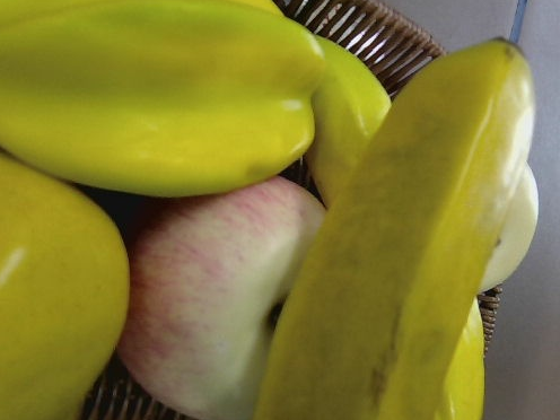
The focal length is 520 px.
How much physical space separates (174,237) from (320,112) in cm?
6.3

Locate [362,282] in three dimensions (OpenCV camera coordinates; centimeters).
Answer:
(1.8, 1.6, 11.5)

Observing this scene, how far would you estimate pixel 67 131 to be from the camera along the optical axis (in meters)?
0.119

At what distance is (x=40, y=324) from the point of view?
0.106 meters

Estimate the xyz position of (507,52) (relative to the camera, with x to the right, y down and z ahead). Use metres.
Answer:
(0.055, -0.038, 0.129)

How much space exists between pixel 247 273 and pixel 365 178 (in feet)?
0.130

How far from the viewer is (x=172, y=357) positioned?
13.9 centimetres

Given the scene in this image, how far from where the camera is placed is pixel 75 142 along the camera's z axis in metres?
0.120

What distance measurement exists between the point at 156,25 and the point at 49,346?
0.075m

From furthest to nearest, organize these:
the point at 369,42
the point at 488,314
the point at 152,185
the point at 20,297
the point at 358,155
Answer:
the point at 488,314 > the point at 369,42 > the point at 358,155 > the point at 152,185 > the point at 20,297

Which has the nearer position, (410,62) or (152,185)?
(152,185)

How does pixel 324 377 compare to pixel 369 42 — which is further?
pixel 369 42

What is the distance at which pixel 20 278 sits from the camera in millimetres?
104

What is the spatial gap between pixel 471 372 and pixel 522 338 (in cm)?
27.7

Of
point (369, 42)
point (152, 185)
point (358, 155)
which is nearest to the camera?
point (152, 185)

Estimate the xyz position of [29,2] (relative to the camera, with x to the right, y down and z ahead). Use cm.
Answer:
(-5.6, -4.6, 11.7)

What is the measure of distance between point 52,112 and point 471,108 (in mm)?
95

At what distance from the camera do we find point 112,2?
11.6 centimetres

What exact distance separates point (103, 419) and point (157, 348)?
7.0 centimetres

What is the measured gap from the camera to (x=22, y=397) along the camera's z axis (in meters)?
0.105

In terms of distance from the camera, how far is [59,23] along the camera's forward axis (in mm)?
112

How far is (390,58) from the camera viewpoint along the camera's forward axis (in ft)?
0.737

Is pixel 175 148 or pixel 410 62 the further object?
pixel 410 62
